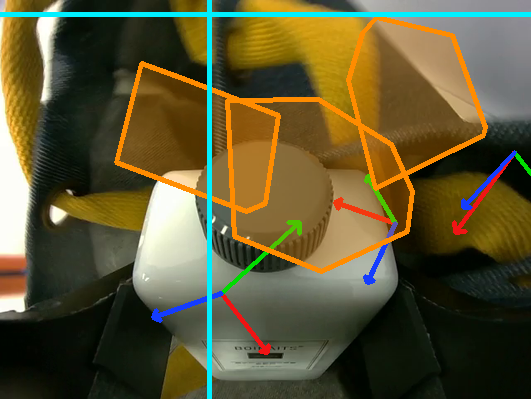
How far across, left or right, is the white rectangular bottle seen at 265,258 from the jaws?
Right 0.1 cm
